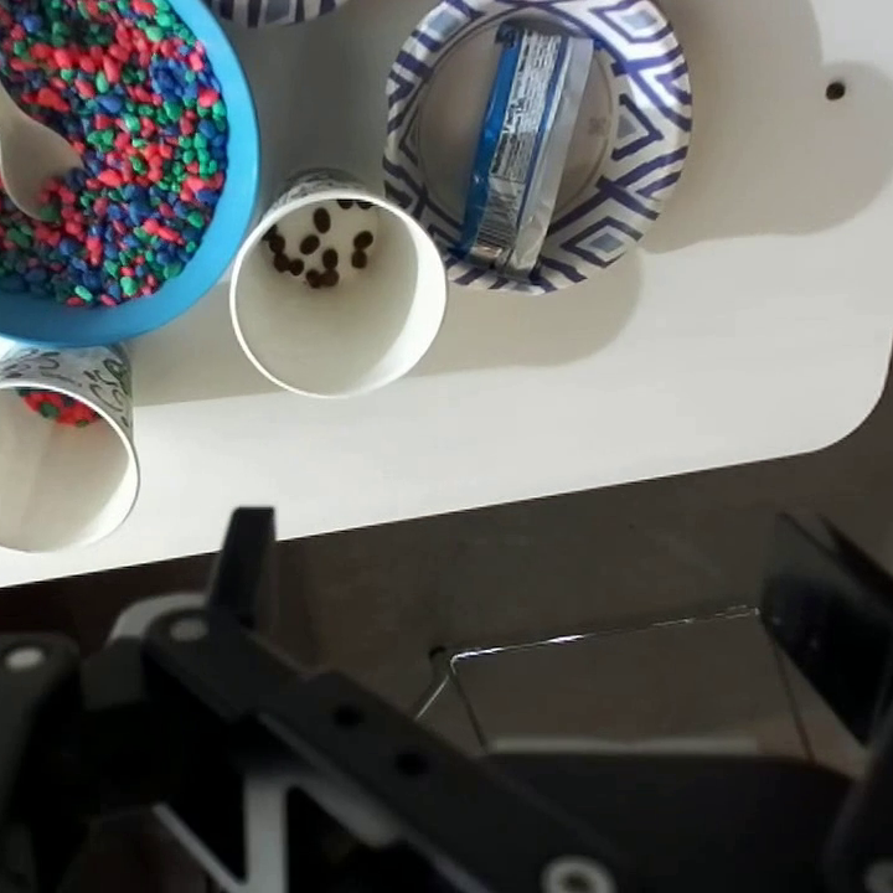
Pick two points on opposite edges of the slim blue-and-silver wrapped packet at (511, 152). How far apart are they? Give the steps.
Real span ~ 4.2 cm
Opposite edges: (478, 146), (564, 163)
Span in the image = sqrt((564 - 478)**2 + (163 - 146)**2) = 88 px
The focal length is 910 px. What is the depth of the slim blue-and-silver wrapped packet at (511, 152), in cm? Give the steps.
Depth = focal length * real span / span in the image = 910 * 4.2 / 88 = 43.4 cm
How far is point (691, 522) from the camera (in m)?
1.571
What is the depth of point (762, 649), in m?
1.680
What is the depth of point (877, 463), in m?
1.547
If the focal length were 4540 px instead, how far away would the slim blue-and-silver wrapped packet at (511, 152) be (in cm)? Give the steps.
Depth = focal length * real span / span in the image = 4540 * 4.2 / 88 = 216.7 cm
